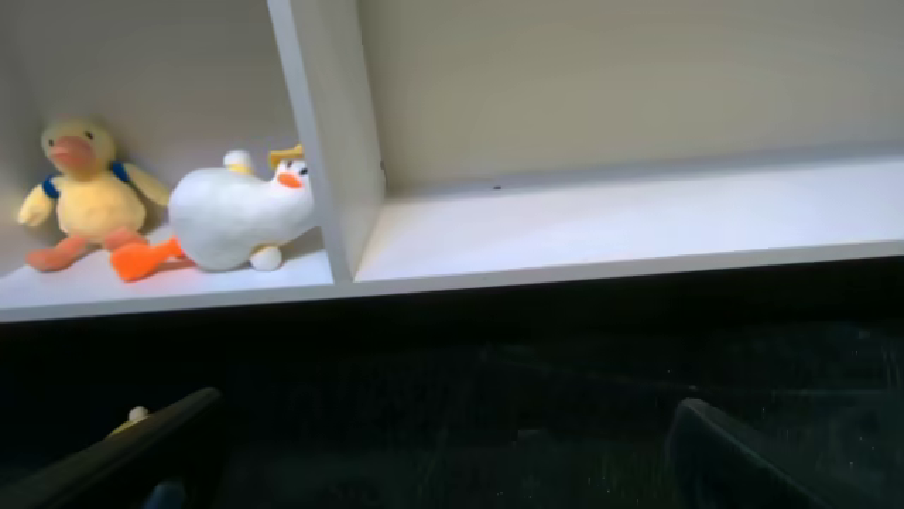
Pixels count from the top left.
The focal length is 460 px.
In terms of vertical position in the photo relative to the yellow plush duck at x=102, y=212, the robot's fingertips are further down.
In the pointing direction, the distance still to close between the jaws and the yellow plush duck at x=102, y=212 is 0.294 m.
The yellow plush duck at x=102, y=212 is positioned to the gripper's left.
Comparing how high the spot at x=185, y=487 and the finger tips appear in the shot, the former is lower.
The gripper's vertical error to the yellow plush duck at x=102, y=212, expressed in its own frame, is 0.081 m down.
